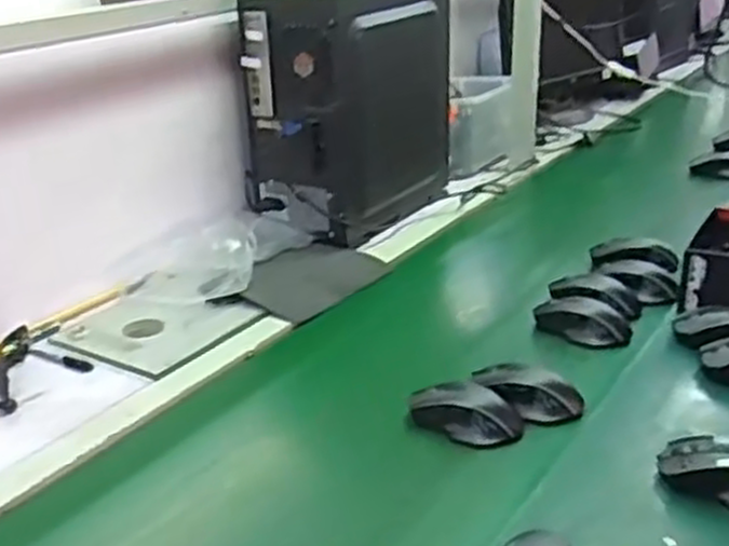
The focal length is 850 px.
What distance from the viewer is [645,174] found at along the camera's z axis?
5.990ft

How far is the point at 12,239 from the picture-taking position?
1085 millimetres

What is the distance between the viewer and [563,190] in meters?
1.827

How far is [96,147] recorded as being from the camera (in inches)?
46.66

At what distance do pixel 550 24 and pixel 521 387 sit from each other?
3.722ft

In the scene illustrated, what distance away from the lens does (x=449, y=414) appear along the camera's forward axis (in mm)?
891

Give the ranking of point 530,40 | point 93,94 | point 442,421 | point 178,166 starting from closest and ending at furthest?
point 442,421 → point 93,94 → point 178,166 → point 530,40

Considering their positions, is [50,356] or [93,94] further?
[93,94]

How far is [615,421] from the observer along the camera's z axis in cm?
91.8

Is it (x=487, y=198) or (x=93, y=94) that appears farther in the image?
(x=487, y=198)

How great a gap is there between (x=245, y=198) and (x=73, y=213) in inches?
11.64

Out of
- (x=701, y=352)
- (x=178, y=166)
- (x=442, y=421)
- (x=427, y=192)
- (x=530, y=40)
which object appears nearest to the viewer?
(x=442, y=421)

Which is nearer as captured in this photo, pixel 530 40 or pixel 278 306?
pixel 278 306

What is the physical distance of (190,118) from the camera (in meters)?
1.304

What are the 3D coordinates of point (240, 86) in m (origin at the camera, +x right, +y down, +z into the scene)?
(-0.197, -0.295, 1.342)

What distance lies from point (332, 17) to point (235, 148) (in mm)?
258

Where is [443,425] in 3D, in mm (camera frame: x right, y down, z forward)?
(80, 158, 892)

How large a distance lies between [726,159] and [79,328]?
119.8 cm

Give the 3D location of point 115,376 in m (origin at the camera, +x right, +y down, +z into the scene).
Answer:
(-0.305, 0.126, 1.020)

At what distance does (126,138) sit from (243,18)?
0.263 meters

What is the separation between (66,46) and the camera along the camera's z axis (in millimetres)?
1119

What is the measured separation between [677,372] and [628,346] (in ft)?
0.282

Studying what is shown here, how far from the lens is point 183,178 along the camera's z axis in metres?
1.308
